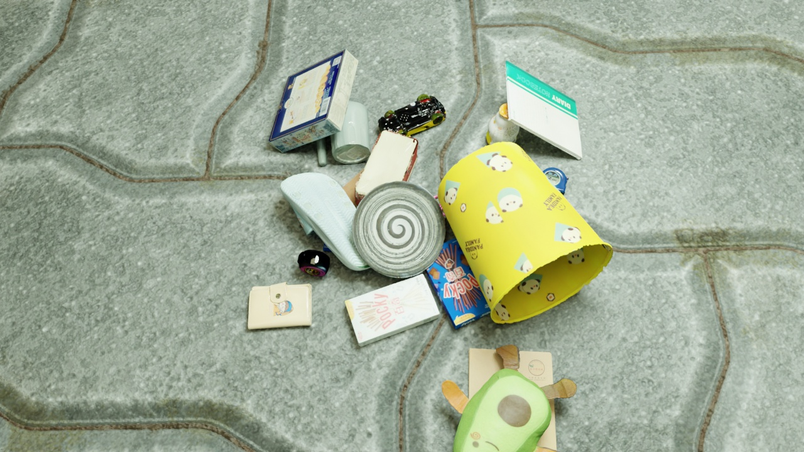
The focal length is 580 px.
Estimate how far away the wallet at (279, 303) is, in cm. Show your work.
Edges: (248, 306), (311, 306)
Real size ≈ 11.8 cm
Size in pixels = 311 - 248 = 63 px
Depth = focal length · real size / size in pixels = 580 · 11.8 / 63 = 108.6 cm
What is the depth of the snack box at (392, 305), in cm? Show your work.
Edges: (351, 324), (433, 295)
Real size ≈ 16.0 cm
Size in pixels = √((433 - 351)² + (324 - 295)²) = 87 px
Depth = focal length · real size / size in pixels = 580 · 16.0 / 87 = 106.7 cm
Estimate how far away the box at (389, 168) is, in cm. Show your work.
Edges: (392, 132), (359, 201)
Real size ≈ 15.2 cm
Size in pixels = √((392 - 359)² + (201 - 132)²) = 76 px
Depth = focal length · real size / size in pixels = 580 · 15.2 / 76 = 116.0 cm
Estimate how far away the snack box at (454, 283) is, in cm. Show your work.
Edges: (444, 242), (481, 317)
Real size ≈ 15.5 cm
Size in pixels = √((481 - 444)² + (317 - 242)²) = 84 px
Depth = focal length · real size / size in pixels = 580 · 15.5 / 84 = 107.0 cm
